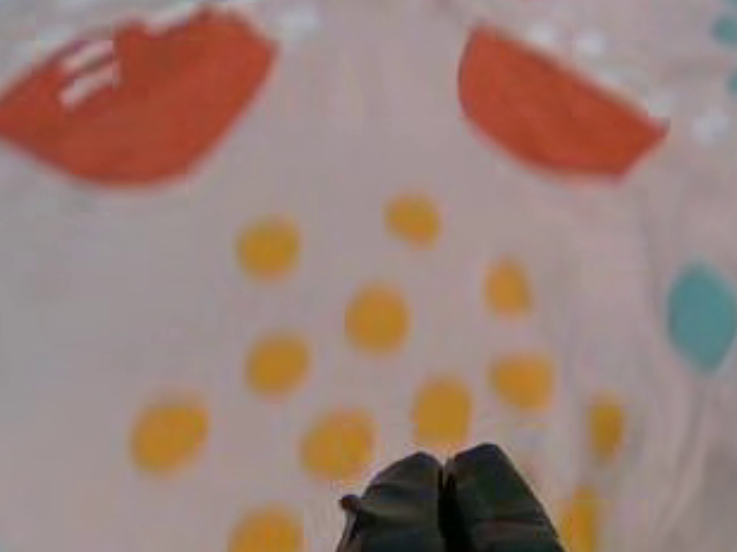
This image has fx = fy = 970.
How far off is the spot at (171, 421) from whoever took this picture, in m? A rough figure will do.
About 0.17 m.
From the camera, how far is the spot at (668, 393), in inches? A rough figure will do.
About 9 in.
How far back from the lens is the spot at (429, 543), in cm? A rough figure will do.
About 8 cm.
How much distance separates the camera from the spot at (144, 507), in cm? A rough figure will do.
About 16 cm.
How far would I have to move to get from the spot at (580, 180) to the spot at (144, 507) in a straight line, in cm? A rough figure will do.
About 14 cm.
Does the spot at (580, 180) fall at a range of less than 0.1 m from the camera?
No.
